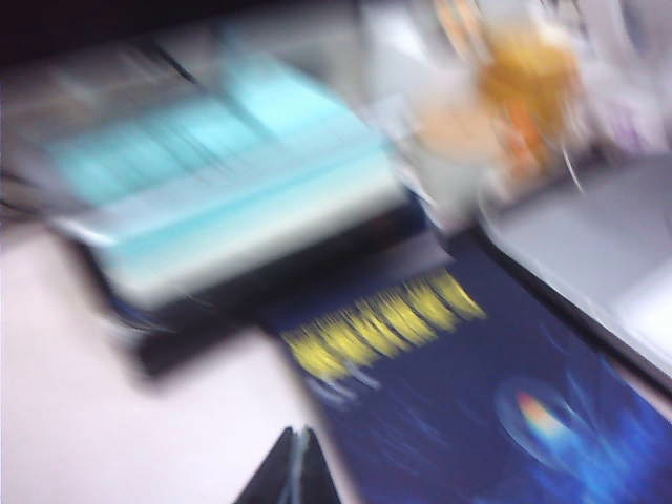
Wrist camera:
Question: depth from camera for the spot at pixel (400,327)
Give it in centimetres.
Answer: 34.9cm

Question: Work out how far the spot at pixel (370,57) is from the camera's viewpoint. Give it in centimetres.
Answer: 56.1cm

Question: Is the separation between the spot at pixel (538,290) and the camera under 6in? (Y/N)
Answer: N

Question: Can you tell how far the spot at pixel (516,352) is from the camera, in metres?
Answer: 0.335m

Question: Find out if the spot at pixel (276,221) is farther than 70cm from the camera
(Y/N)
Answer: N

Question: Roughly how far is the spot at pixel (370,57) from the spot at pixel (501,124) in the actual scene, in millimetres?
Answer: 193mm

